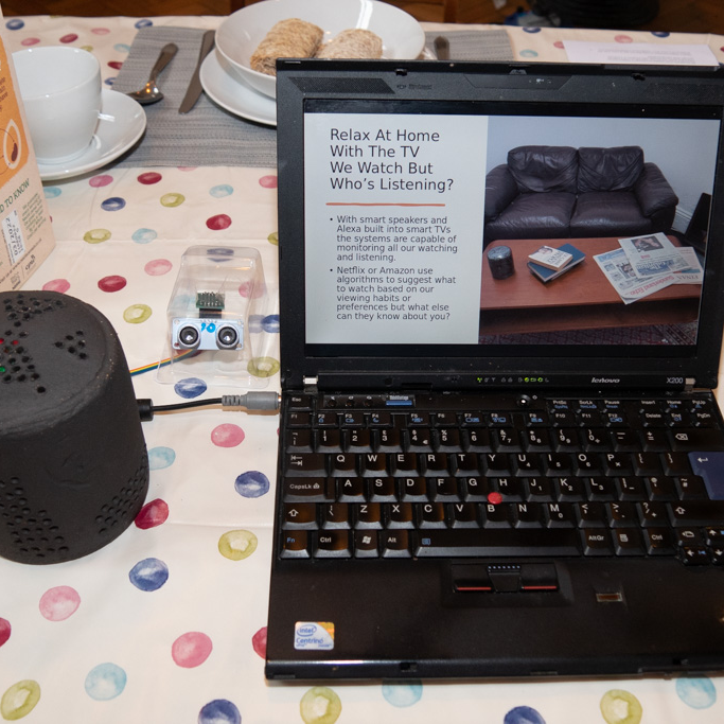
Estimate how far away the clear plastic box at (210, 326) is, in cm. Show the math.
Edge pixels: (219, 245), (219, 386)
Actual span across the line of sight ≈ 13.0 cm
Span in the image = 386 - 245 = 141 px
Focal length ≈ 800 px
Depth = focal length * actual span / span in the image = 800 * 13.0 / 141 = 73.8 cm
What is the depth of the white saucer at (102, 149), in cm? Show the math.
Edge pixels: (125, 94), (43, 182)
Actual span across the line of sight ≈ 14.5 cm
Span in the image = sqrt((125 - 43)^2 + (182 - 94)^2) = 120 px
Depth = focal length * actual span / span in the image = 800 * 14.5 / 120 = 96.7 cm
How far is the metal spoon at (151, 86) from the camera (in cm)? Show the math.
Edge pixels: (177, 46), (136, 101)
Actual span across the line of sight ≈ 8.9 cm
Span in the image = sqrt((177 - 136)^2 + (101 - 46)^2) = 69 px
Depth = focal length * actual span / span in the image = 800 * 8.9 / 69 = 103.2 cm
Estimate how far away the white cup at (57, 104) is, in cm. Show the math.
Edge pixels: (52, 46), (52, 162)
Actual span across the line of sight ≈ 13.2 cm
Span in the image = 162 - 46 = 116 px
Depth = focal length * actual span / span in the image = 800 * 13.2 / 116 = 91.0 cm
